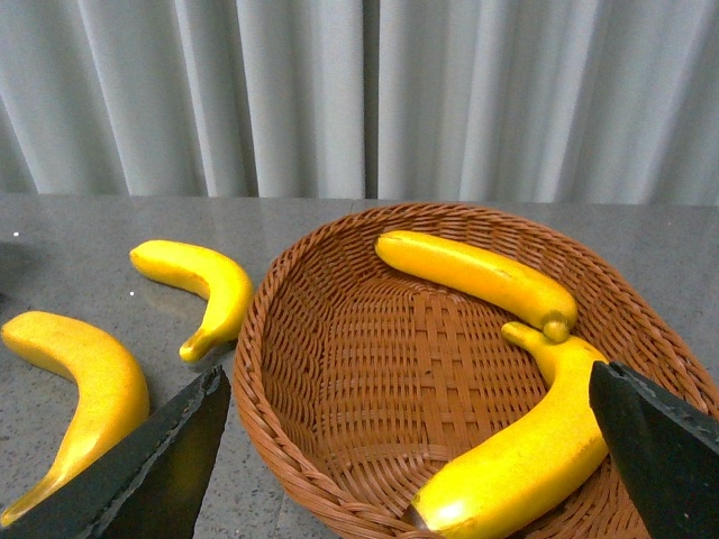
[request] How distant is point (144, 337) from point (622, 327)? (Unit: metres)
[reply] around 0.363 m
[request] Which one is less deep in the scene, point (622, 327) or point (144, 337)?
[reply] point (622, 327)
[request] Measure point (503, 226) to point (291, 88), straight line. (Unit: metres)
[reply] around 0.374 m
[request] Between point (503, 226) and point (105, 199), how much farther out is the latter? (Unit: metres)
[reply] around 0.249 m
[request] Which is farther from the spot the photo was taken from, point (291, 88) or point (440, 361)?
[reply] point (291, 88)
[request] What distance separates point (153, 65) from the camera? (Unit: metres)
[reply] around 0.609 m
